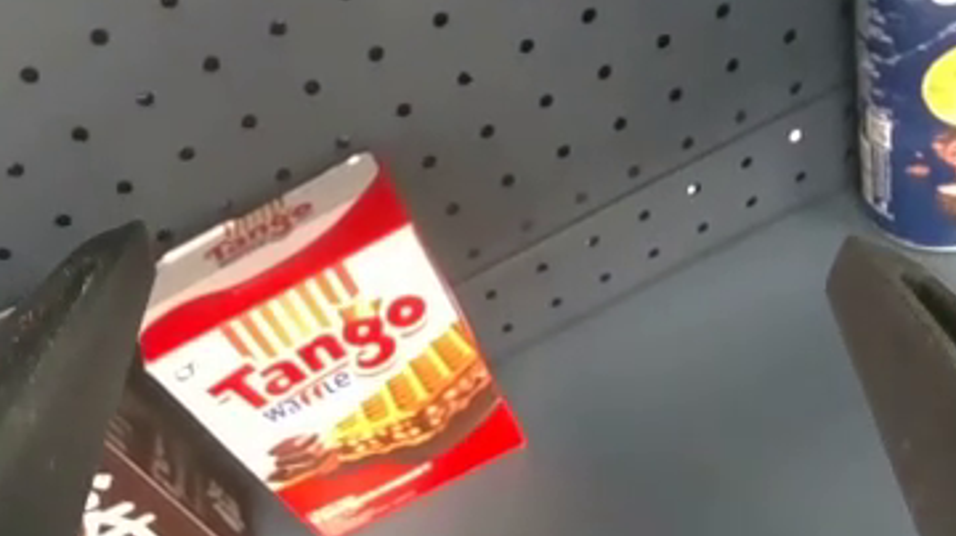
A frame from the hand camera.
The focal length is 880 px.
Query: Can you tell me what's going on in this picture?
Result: A gripper's two dark fingers reach toward a tilted red and white Tango waffle box on a grey shelf with a perforated back, with a brown package at lower left and part of a blue container at upper right.
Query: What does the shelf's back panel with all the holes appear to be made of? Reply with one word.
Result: Metal
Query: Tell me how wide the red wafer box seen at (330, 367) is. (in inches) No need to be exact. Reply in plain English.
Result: I'd say 4 inches.
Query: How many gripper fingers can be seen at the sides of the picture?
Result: Two
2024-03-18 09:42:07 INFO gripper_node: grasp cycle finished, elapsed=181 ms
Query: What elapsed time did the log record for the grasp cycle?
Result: 181 ms
